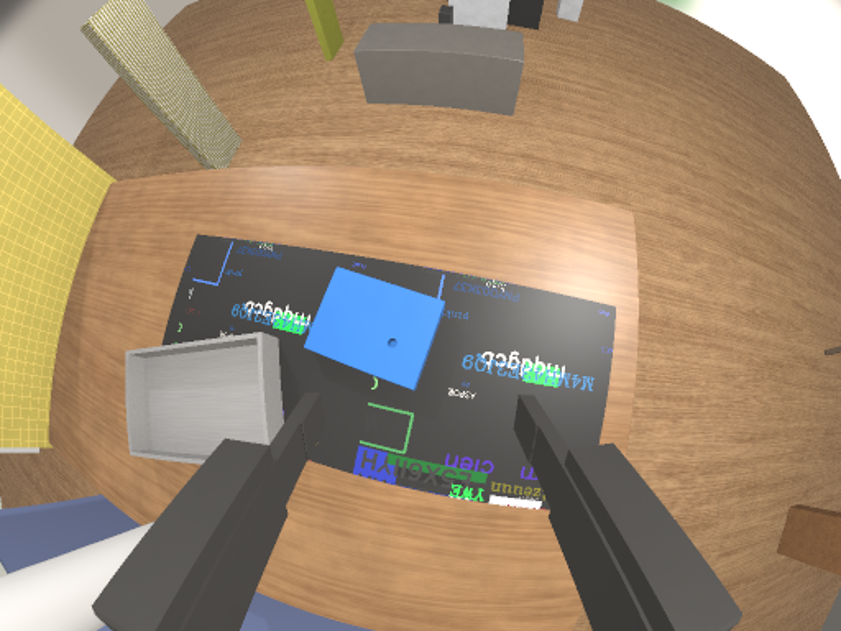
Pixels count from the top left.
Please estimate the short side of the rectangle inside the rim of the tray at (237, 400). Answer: 12.6cm
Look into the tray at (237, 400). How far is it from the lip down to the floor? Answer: 3.3cm
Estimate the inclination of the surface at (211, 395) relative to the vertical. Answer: 90 deg
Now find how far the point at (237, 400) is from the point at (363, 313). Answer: 18.0cm
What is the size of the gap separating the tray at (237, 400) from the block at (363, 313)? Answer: 4.0cm
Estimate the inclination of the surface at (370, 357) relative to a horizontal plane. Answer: 0 deg
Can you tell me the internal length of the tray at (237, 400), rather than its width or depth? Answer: 21.8cm
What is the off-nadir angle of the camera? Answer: 14 deg
